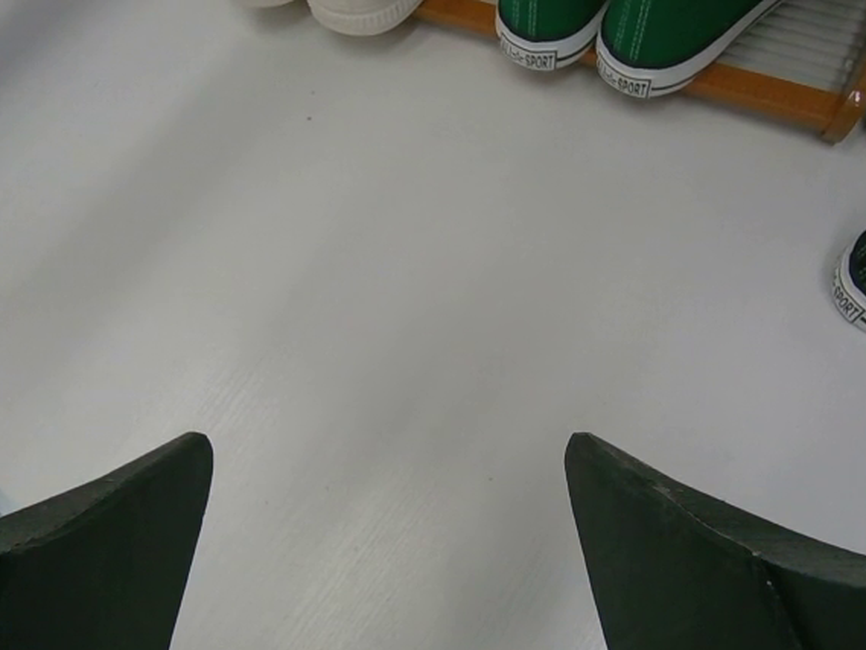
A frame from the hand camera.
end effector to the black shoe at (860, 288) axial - 14 cm.
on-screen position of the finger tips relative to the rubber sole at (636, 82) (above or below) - Below.
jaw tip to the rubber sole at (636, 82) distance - 32 cm.
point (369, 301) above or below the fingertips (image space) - Above.
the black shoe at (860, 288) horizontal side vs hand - Right.
